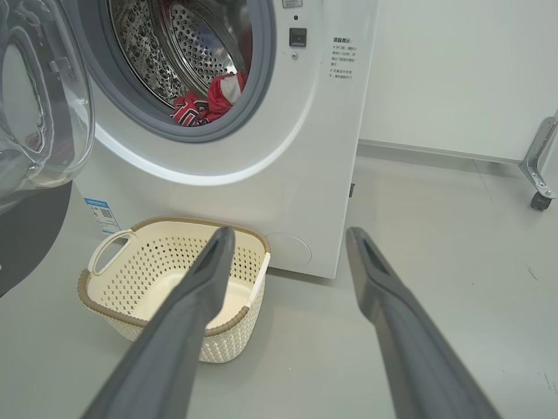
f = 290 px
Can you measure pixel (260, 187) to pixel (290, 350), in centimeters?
28.0 centimeters
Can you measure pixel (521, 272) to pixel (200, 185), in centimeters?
71.9 centimeters
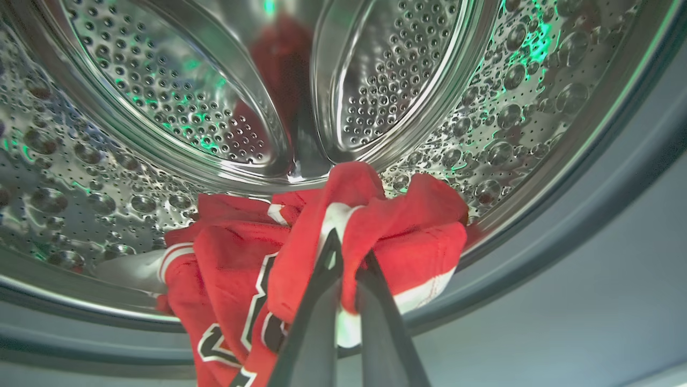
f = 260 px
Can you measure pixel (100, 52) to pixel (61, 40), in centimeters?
3.1 centimeters
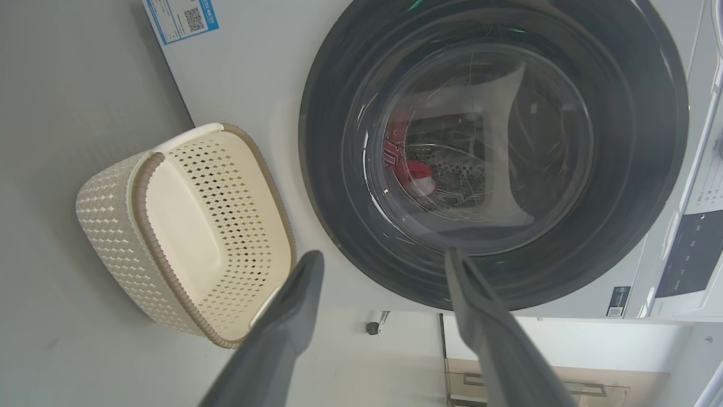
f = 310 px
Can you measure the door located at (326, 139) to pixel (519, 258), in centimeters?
30.5 centimeters
